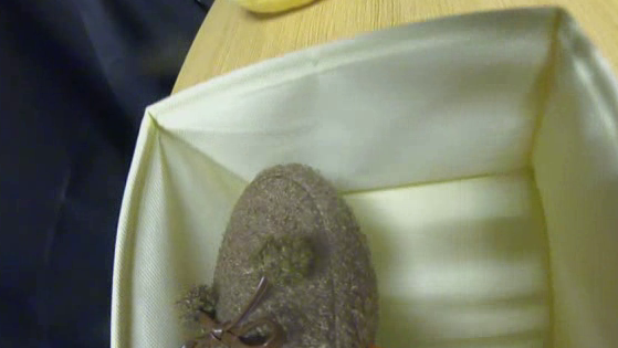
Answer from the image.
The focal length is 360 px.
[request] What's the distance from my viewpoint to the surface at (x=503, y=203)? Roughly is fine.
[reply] 23 centimeters
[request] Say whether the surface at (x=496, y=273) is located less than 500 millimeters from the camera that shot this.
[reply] Yep
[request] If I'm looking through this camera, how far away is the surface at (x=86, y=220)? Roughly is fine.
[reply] 65 centimeters
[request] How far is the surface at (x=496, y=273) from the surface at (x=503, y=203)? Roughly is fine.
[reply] 6 centimeters
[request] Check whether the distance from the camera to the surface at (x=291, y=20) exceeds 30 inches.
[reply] Nope
